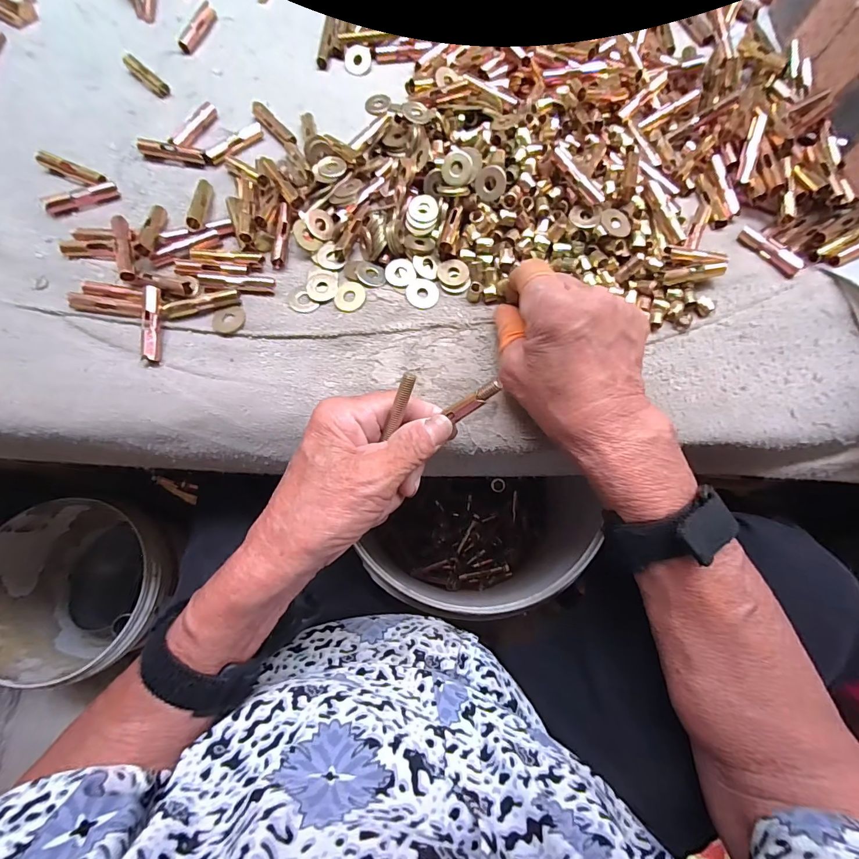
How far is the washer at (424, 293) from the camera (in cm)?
28.4
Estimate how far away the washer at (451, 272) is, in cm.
28.8
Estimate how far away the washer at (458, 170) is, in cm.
28.6
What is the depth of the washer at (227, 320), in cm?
27.3
